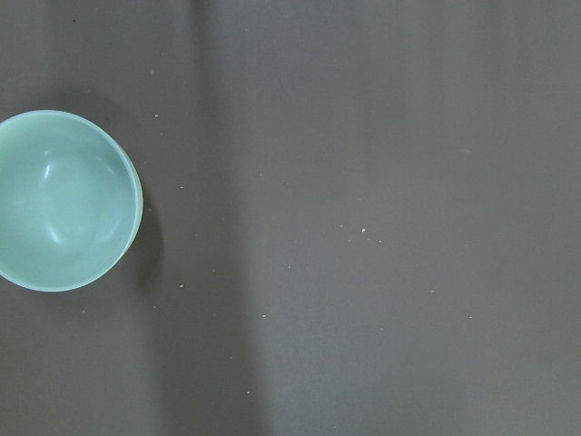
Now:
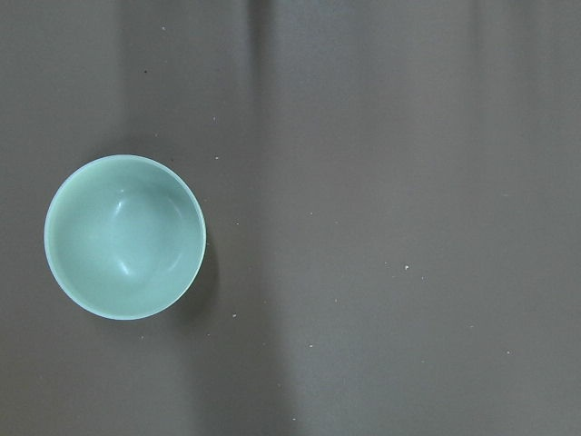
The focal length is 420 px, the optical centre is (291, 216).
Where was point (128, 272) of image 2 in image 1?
[63, 242]
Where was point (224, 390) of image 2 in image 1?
[173, 364]
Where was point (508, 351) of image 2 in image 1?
[470, 316]
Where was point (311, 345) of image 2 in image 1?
[264, 315]
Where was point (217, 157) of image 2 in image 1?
[156, 114]
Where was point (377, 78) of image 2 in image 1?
[329, 25]
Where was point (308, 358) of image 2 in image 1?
[261, 328]
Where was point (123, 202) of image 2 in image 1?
[52, 164]
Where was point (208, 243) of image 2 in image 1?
[149, 209]
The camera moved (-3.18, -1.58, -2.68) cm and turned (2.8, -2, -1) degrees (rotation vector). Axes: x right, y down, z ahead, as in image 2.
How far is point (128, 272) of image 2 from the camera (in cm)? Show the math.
In image 1: (63, 242)
Lens distortion: small
Corrected for the turn = (63, 242) rotated by (-2.8, 2, 1) degrees = (80, 258)
Shift in x = 80 - 128 = -48 px
Pixels from centre = 80 - 291 = -211 px
Depth = (focal length · move right - pixels from centre · move ahead) / shift = (420 · (-3.18) - (-211) · (-2.68)) / (-48) = (-1335.6 - 565.48) / (-48) = -1901.08 / (-48) = 39.6 cm
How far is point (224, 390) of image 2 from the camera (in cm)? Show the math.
In image 1: (173, 364)
Lens distortion: small
Corrected for the turn = (173, 364) rotated by (-2.8, 2, 1) degrees = (184, 384)
Shift in x = 184 - 224 = -40 px
Pixels from centre = 184 - 291 = -107 px
Depth = (focal length · move right - pixels from centre · move ahead) / shift = (420 · (-3.18) - (-107) · (-2.68)) / (-40) = (-1335.6 - 286.76) / (-40) = -1622.36 / (-40) = 40.6 cm
